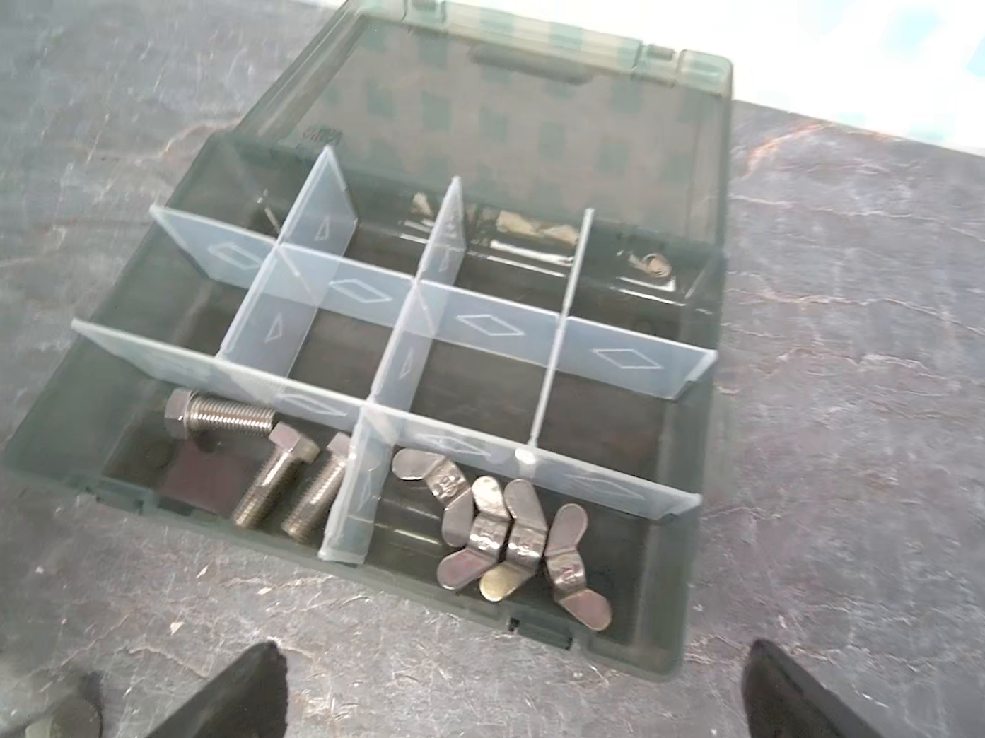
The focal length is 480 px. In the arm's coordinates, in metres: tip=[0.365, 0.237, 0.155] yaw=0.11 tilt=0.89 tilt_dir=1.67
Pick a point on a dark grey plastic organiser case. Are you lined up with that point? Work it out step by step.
Dark grey plastic organiser case: at (428, 263)
Spot straight below the gripper: (507, 653)
Error right in the image ≈ -0.038 m
Error up in the image ≈ 0.164 m
Image right, in the arm's axes = (cos(yaw), sin(yaw)) = (cos(0.11), sin(0.11)) = (0.994, 0.110)
Image up, in the arm's axes = (-sin(yaw), cos(yaw)) = (-0.110, 0.994)
Move = error right × image right + error up × image up = -0.038 × (0.994, 0.110) + 0.164 × (-0.110, 0.994) = (-0.056, 0.159) m
Goal = tip + move = (0.365, 0.237) + (-0.056, 0.159) = (0.309, 0.396) m
Distance to move = √((-0.056)² + 0.159²) = 0.169 m
Lined up (within 0.02 m)? 0.169 ≥ 0.02, so no
